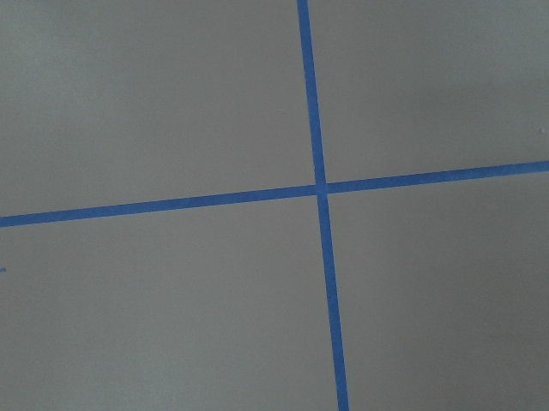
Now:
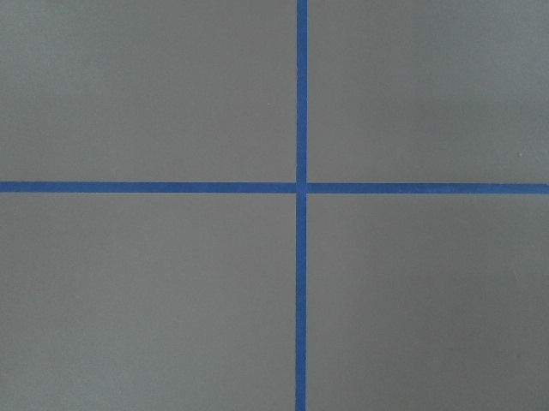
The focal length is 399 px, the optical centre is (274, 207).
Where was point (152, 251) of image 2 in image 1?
[182, 266]
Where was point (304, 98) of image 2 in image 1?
[315, 100]
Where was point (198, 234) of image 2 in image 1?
[224, 245]
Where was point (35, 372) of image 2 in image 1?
[83, 393]
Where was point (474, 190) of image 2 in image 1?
[499, 172]
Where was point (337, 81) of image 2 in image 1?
[346, 79]
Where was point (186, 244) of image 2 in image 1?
[214, 256]
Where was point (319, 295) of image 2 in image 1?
[350, 294]
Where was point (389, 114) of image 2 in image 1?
[402, 105]
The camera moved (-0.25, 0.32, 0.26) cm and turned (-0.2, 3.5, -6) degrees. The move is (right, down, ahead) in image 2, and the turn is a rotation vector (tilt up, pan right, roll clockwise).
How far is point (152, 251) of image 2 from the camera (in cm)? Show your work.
Match in image 1: (182, 266)
Lens distortion: small
Corrected for the turn = (182, 266) rotated by (0.2, -3.5, 6) degrees = (150, 254)
Parallax in y = 254 - 251 = 3 px, too small to triangulate
Depth by eye ~ 37.7 cm
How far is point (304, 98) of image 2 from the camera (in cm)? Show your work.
Match in image 1: (315, 100)
Lens distortion: small
Corrected for the turn = (315, 100) rotated by (0.2, -3.5, 6) degrees = (302, 103)
Parallax in y = 103 - 98 = 5 px, too small to triangulate
Depth by eye ~ 37.5 cm
